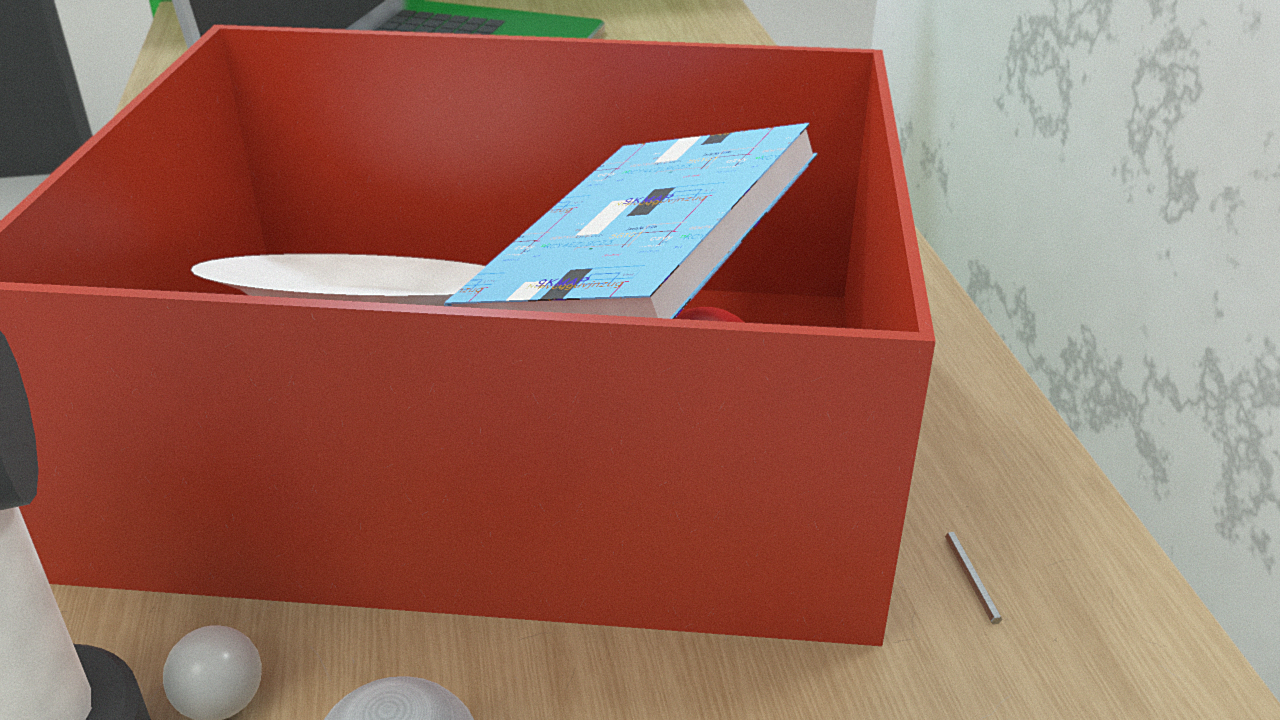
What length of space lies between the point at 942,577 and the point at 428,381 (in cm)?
27.2

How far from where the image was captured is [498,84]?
727 millimetres

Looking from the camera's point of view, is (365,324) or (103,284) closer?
(365,324)

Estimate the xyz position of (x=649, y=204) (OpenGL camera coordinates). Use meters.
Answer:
(0.005, 0.076, -0.590)

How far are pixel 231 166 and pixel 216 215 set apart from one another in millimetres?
37

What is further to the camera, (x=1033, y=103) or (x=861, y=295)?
(x=1033, y=103)

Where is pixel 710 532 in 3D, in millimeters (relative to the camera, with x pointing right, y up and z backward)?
(31, -75, -522)

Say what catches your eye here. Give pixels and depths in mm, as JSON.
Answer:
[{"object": "book", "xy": [644, 227], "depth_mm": 566}]

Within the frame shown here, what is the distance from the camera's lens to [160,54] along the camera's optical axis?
114.5cm

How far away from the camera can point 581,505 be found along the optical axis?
520 mm

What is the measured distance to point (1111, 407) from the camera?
3.327 feet

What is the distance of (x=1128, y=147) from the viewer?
94.9 centimetres

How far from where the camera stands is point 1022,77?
1105mm

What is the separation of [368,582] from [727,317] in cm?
23.7

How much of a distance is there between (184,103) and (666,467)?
377 millimetres

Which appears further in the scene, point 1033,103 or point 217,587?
point 1033,103

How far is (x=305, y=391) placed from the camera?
0.498 meters

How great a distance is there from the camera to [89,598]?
1.890 feet
